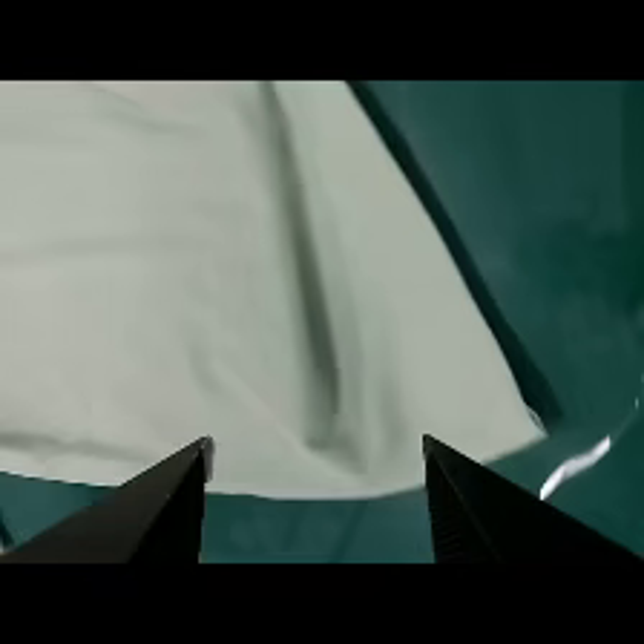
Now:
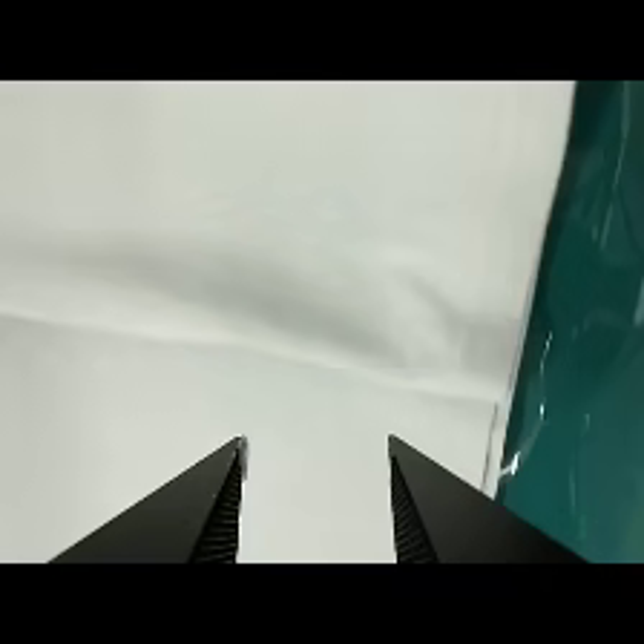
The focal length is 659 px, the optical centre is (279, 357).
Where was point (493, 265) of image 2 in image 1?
out of view
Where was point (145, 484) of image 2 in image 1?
[136, 295]
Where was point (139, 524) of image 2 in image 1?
on the gripper
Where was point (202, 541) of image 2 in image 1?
on the gripper
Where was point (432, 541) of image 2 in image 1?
on the gripper
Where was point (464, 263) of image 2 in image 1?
out of view
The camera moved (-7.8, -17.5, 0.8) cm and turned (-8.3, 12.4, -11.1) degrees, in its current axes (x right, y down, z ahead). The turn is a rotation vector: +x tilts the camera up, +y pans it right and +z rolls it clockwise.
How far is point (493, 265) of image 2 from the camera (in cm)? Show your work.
In image 1: out of view, so can't triangulate
Depth ≈ 23.1 cm
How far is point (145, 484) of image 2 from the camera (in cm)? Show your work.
In image 1: (136, 295)
Lens distortion: small
With the camera's turn undone = (136, 295) rotated by (8.3, -12.4, 11.1) degrees = (-3, 144)
Disparity in y = 144 - 484 = -340 px
Pixels from centre = 144 - 357 = -213 px
Depth = (focal length × move down - pixels from centre × move ahead) / disparity = (659 × (-17.5) - (-213) × 0.8) / (-340) = (-11532.5 - (-170.4)) / (-340) = -11362.1 / (-340) = 33.4 cm
